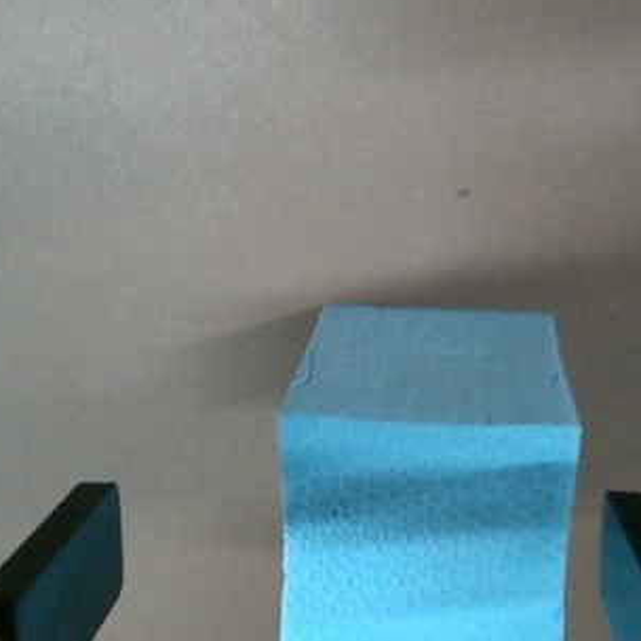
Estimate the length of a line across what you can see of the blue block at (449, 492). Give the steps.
Actual size: about 5.4 cm
Edge pixels: (284, 482), (572, 500)
Size in pixels = sqrt((572 - 284)^2 + (500 - 482)^2) = 289 px
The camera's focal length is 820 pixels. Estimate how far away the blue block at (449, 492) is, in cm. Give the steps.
Depth = focal length * actual size / size in pixels = 820 * 5.4 / 289 = 15.3 cm
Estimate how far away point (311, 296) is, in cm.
20.9
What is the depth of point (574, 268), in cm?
20.3
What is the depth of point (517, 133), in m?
0.20
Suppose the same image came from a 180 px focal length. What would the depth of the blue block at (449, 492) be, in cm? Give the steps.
Depth = focal length * actual size / size in pixels = 180 * 5.4 / 289 = 3.4 cm
